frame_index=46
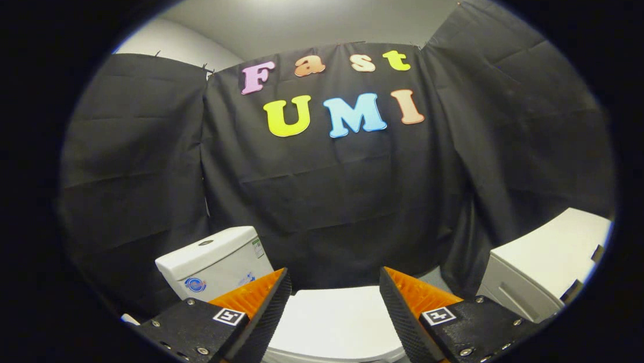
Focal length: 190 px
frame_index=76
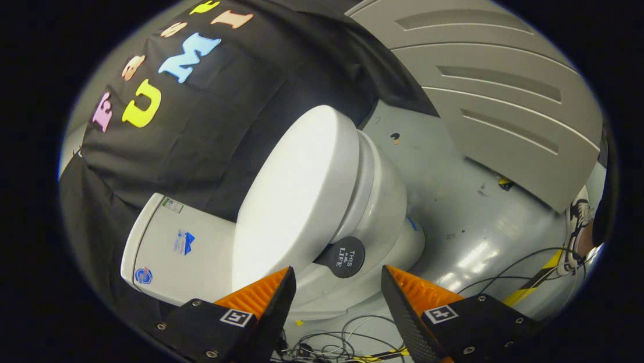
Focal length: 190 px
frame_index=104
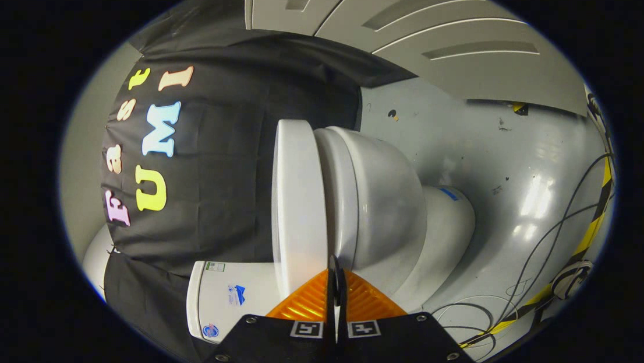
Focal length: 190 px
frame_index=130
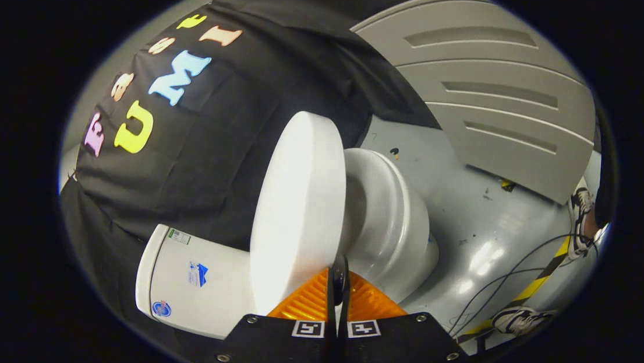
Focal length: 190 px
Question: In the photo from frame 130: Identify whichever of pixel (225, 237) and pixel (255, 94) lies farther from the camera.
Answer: pixel (225, 237)

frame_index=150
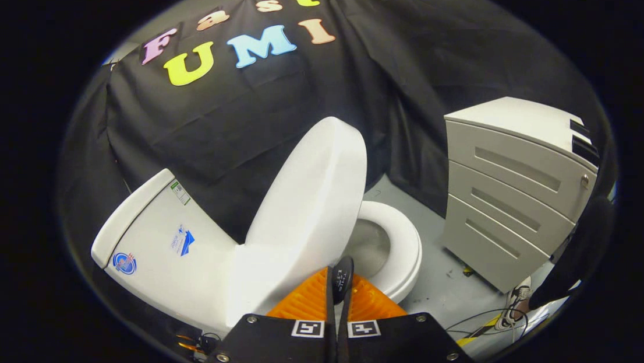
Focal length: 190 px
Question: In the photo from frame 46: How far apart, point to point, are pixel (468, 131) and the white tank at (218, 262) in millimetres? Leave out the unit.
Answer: 1346

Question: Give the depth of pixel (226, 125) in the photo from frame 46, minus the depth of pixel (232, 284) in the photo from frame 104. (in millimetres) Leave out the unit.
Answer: 707

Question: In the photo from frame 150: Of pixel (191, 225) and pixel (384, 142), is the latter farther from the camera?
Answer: yep

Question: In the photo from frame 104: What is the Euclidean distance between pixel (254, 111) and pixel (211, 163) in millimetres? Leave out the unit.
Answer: 375

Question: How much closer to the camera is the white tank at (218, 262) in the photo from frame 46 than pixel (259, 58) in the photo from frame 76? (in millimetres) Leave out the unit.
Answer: 209

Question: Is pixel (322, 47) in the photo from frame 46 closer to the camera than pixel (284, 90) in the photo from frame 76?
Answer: nope

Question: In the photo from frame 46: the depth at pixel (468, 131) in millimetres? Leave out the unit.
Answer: 805

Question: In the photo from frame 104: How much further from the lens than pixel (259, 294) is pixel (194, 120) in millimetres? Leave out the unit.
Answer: 359

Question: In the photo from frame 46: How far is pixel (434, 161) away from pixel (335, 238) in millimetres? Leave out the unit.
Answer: 845

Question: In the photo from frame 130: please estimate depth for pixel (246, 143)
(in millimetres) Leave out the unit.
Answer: 972

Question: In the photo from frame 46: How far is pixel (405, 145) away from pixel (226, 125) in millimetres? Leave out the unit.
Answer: 1200

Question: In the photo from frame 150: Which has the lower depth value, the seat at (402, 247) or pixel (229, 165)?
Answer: seat at (402, 247)

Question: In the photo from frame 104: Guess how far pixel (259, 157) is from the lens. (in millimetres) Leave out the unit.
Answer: 921

